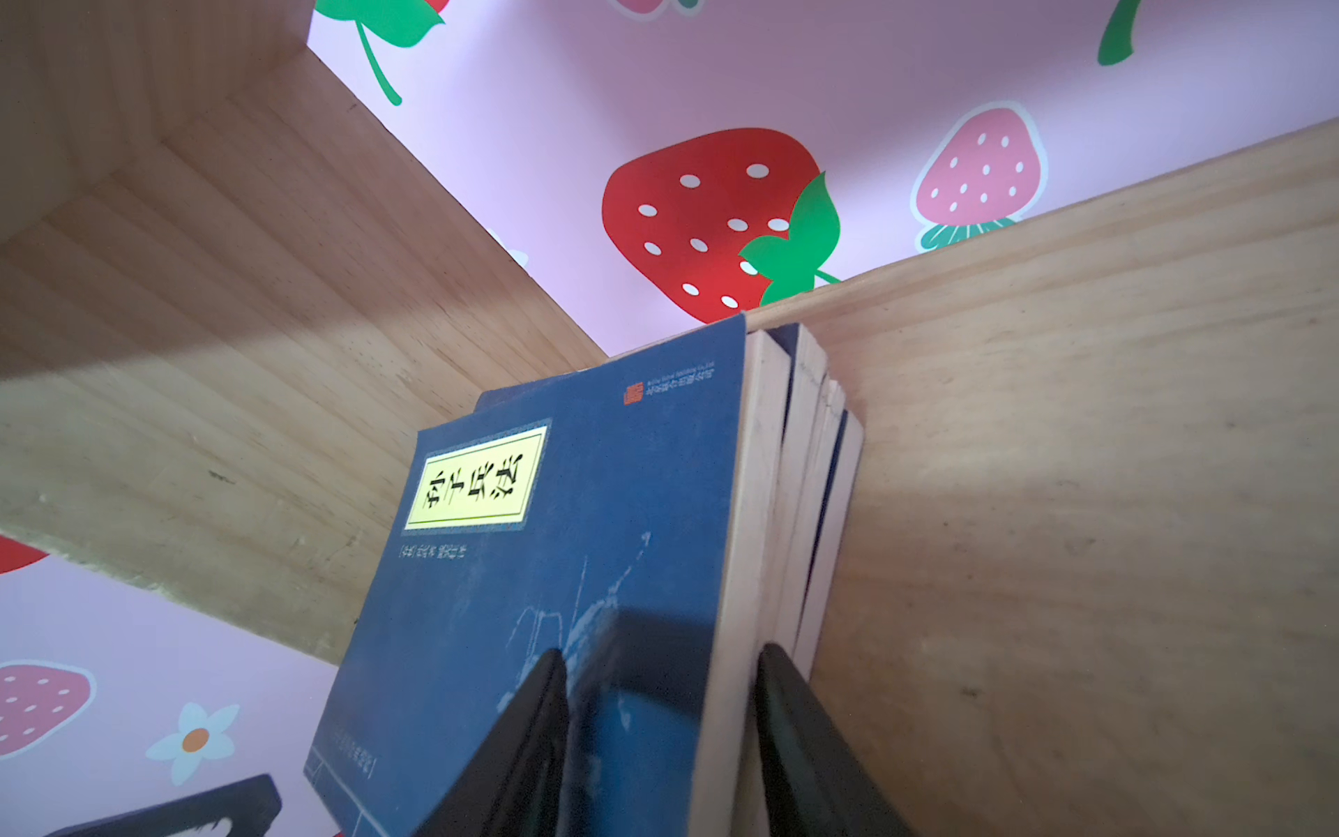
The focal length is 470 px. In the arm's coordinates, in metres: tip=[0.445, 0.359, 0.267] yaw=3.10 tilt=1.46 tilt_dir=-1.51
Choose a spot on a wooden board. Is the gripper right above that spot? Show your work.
Wooden board: pixel (1076, 669)
Where the gripper would land: (656, 677)
Error right in the picture ≈ 0.066 m
Error up in the picture ≈ -0.005 m
Picture right, in the arm's axes = (cos(yaw), sin(yaw)) = (cos(3.10), sin(3.10)) = (-0.999, 0.042)
Picture up, in the arm's axes = (-sin(yaw), cos(yaw)) = (-0.042, -0.999)
Move = error right × picture right + error up × picture up = 0.066 × (-0.999, 0.042) + (-0.005) × (-0.042, -0.999) = (-0.066, 0.008) m
Goal = tip + move = (0.445, 0.359) + (-0.066, 0.008) = (0.379, 0.367) m
Distance to move = √((-0.066)² + 0.008²) = 0.066 m
Lined up (within 0.02 m)? 0.066 ≥ 0.02, so no
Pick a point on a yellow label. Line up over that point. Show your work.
Yellow label: pixel (476, 483)
Where the gripper would land: (656, 677)
Error right in the picture ≈ -0.061 m
Error up in the picture ≈ 0.073 m
Picture right, in the arm's axes = (cos(yaw), sin(yaw)) = (cos(3.10), sin(3.10)) = (-0.999, 0.042)
Picture up, in the arm's axes = (-sin(yaw), cos(yaw)) = (-0.042, -0.999)
Move = error right × picture right + error up × picture up = -0.061 × (-0.999, 0.042) + 0.073 × (-0.042, -0.999) = (0.058, -0.075) m
Goal = tip + move = (0.445, 0.359) + (0.058, -0.075) = (0.503, 0.284) m
Distance to move = √(0.058² + (-0.075)²) = 0.095 m
Lined up already (within 0.02 m)? 0.095 ≥ 0.02, so no
